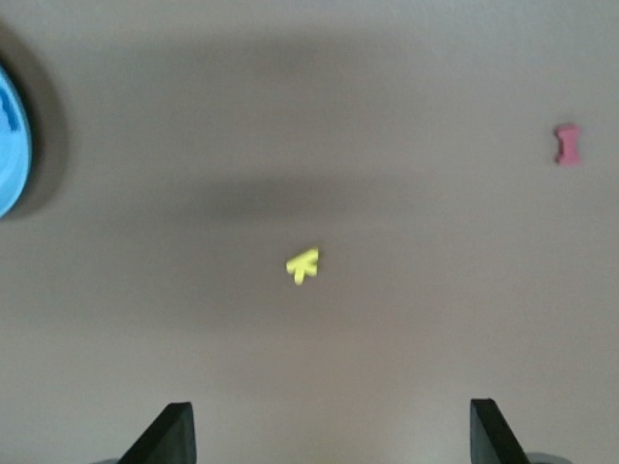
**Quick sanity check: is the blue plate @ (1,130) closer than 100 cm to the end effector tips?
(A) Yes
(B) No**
(A)

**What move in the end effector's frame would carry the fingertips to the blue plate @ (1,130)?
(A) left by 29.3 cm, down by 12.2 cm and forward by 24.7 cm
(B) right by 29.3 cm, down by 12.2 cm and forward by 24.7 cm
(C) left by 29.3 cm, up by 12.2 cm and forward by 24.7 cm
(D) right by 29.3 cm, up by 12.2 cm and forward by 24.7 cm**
(C)

